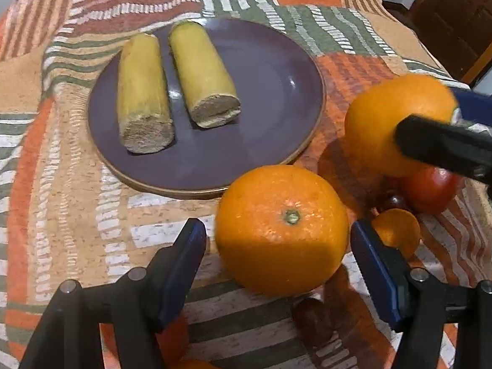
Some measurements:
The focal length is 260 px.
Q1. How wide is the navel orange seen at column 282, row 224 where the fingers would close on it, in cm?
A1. I'd say 6.1 cm.

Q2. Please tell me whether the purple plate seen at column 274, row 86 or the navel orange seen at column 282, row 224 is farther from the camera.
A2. My answer is the purple plate.

